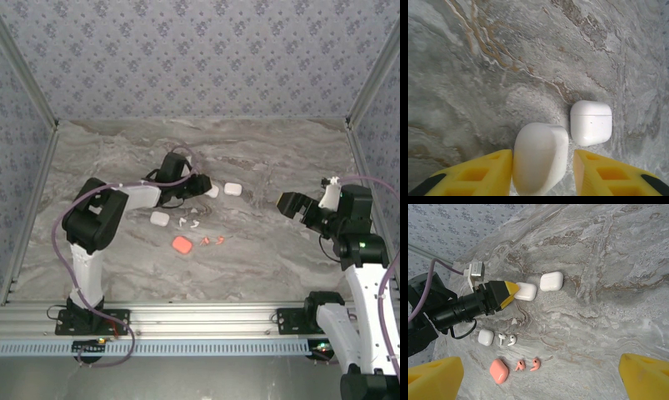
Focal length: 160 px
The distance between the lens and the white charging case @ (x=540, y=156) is 9.4 centimeters.
